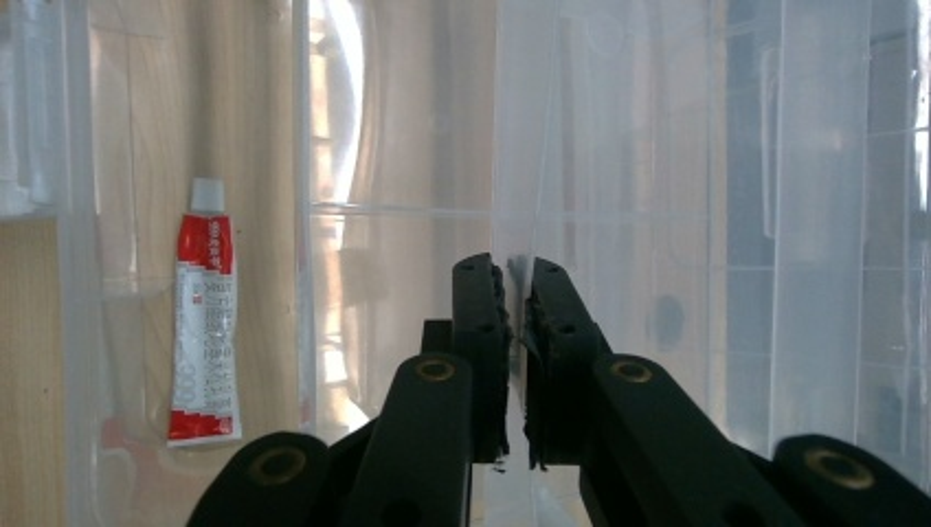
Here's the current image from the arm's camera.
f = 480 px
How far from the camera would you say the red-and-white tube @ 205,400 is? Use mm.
Estimated at 240 mm.

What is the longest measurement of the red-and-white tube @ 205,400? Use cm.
That's around 13.4 cm.

